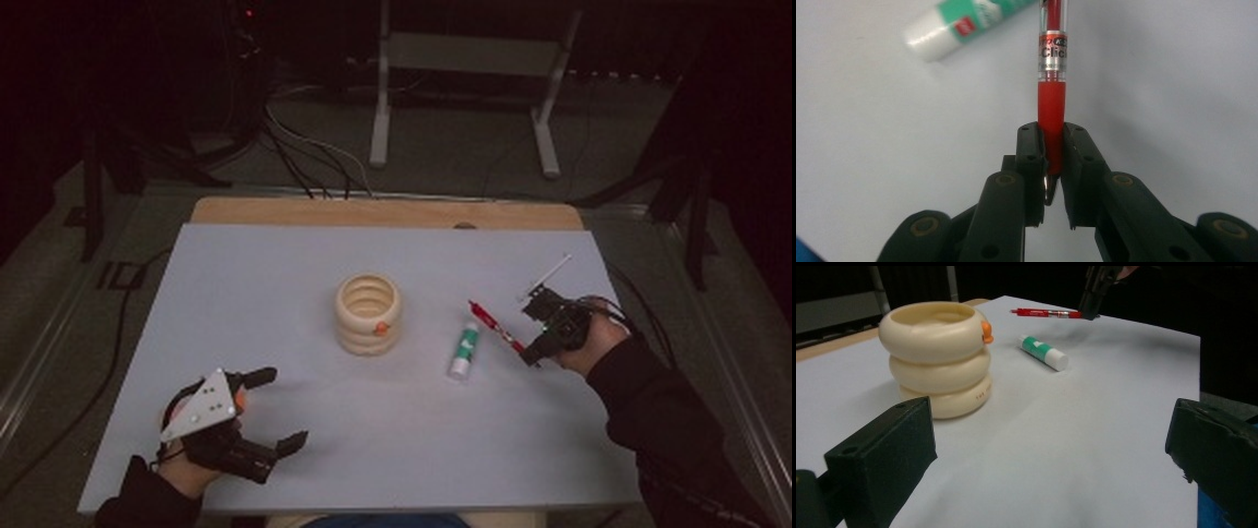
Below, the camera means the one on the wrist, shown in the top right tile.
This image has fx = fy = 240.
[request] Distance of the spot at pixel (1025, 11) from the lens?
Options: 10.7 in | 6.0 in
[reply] 6.0 in
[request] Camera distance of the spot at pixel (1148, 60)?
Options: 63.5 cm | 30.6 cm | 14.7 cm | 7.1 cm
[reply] 14.7 cm
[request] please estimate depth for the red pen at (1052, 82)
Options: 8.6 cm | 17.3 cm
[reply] 8.6 cm
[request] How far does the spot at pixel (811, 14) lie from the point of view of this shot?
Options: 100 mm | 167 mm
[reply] 167 mm
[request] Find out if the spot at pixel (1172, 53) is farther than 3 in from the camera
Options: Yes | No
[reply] Yes
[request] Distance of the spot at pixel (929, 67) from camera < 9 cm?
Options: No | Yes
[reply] No
